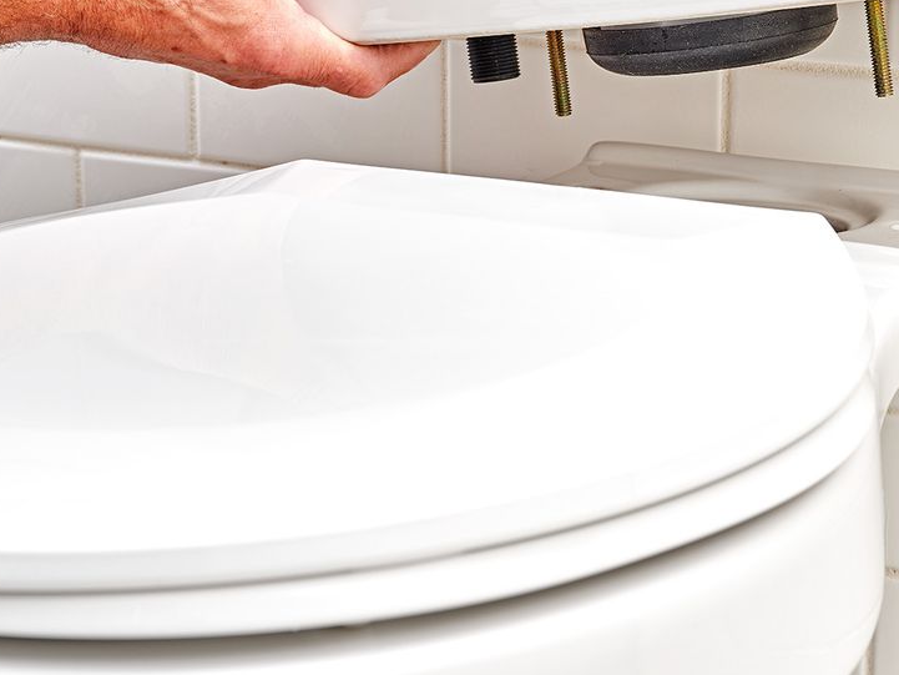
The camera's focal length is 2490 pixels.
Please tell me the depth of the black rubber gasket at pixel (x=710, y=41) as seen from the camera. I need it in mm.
1001
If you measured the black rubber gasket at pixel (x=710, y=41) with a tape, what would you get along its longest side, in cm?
10.0
